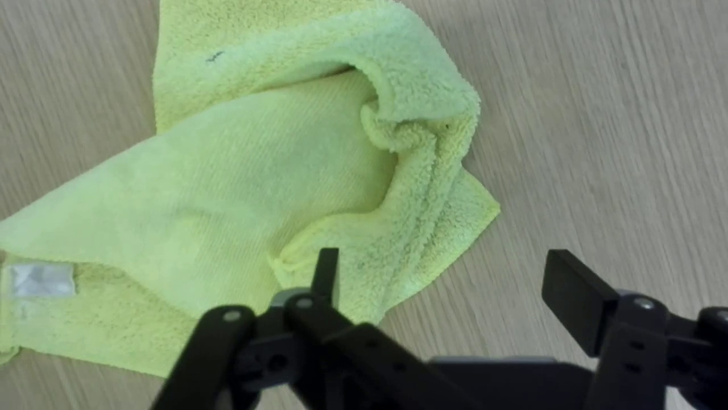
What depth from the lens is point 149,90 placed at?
220 mm

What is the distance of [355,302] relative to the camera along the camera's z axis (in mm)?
192

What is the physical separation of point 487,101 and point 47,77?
232mm

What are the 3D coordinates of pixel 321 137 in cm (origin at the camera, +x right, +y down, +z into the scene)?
(-1.9, -3.0, 17.7)

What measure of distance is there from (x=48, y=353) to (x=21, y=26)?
0.18 m

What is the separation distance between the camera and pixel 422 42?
0.17 m

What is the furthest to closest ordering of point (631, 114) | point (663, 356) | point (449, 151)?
point (631, 114)
point (449, 151)
point (663, 356)

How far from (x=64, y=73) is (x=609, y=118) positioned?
0.29 meters

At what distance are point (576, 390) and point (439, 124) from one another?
129 mm

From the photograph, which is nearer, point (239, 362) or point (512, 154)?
point (239, 362)

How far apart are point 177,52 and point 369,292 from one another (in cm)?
14.7

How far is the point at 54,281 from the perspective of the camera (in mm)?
228

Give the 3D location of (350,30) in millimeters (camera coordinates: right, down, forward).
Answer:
(-6, -73, 174)

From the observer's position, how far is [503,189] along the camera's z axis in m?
0.22

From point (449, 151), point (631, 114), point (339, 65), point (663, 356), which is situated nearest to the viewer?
point (663, 356)

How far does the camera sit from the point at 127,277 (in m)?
0.23

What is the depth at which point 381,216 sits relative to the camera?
0.629ft

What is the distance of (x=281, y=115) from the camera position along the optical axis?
0.17 meters

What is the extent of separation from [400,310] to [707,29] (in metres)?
0.21

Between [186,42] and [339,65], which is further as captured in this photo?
[186,42]

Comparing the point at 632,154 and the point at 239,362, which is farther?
the point at 632,154

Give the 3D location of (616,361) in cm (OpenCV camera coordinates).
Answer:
(5.2, 3.2, 8.7)

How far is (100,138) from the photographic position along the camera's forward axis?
0.734 ft
